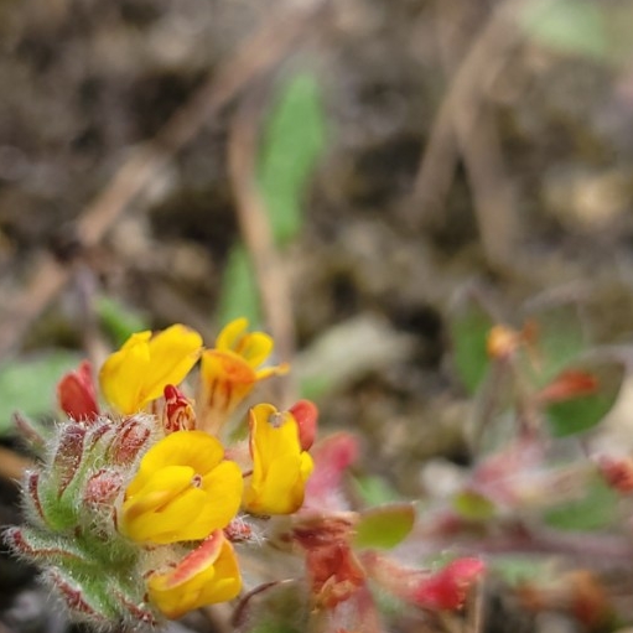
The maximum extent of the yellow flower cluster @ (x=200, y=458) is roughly 14 mm.
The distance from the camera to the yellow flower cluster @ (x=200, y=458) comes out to 77 mm.
